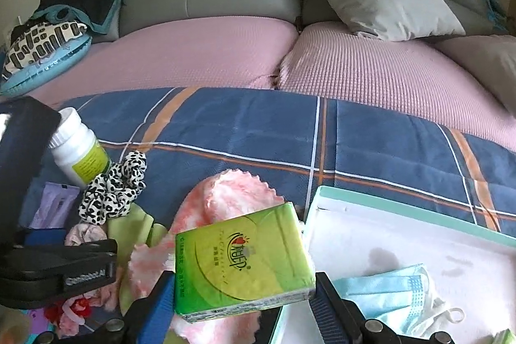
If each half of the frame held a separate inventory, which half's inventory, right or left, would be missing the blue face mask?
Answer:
left
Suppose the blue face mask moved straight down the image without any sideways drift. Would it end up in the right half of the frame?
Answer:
yes
